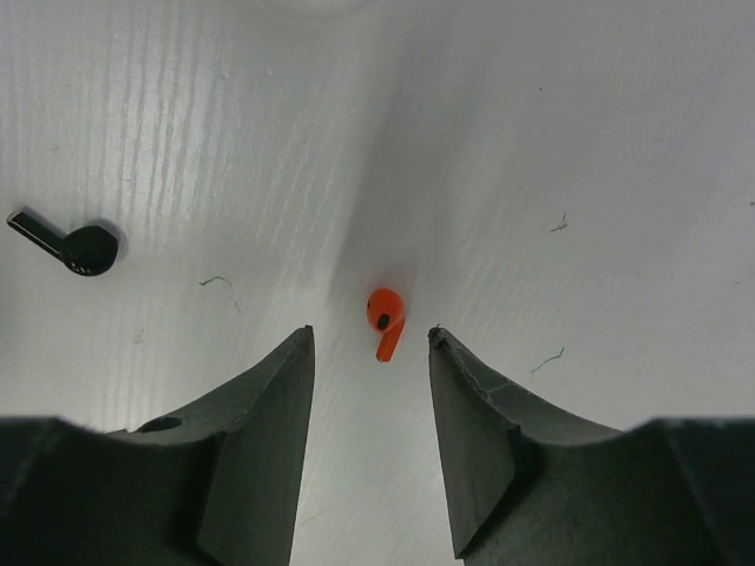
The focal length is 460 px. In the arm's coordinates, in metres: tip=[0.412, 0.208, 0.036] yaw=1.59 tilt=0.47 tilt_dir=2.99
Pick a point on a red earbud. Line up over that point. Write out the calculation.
Red earbud: pixel (383, 305)
Spot straight below the gripper: (368, 315)
Error right in the image ≈ 0.006 m
Error up in the image ≈ 0.004 m
Image right, in the arm's axes = (cos(yaw), sin(yaw)) = (cos(1.59), sin(1.59)) = (-0.019, 1.000)
Image up, in the arm's axes = (-sin(yaw), cos(yaw)) = (-1.000, -0.019)
Move = error right × image right + error up × image up = 0.006 × (-0.019, 1.000) + 0.004 × (-1.000, -0.019) = (-0.004, 0.006) m
Target = tip + move = (0.412, 0.208) + (-0.004, 0.006) = (0.408, 0.214) m
Distance to move = √((-0.004)² + 0.006²) = 0.007 m
Already lined up (within 0.02 m)? 0.007 < 0.02, so yes
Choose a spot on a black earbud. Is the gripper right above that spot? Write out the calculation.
Black earbud: pixel (87, 250)
Spot straight below the gripper: (368, 315)
Error right in the image ≈ -0.090 m
Error up in the image ≈ 0.027 m
Image right, in the arm's axes = (cos(yaw), sin(yaw)) = (cos(1.59), sin(1.59)) = (-0.019, 1.000)
Image up, in the arm's axes = (-sin(yaw), cos(yaw)) = (-1.000, -0.019)
Move = error right × image right + error up × image up = -0.090 × (-0.019, 1.000) + 0.027 × (-1.000, -0.019) = (-0.025, -0.091) m
Target = tip + move = (0.412, 0.208) + (-0.025, -0.091) = (0.387, 0.117) m
Distance to move = √((-0.025)² + (-0.091)²) = 0.094 m
Lined up (within 0.02 m)? 0.094 ≥ 0.02, so no
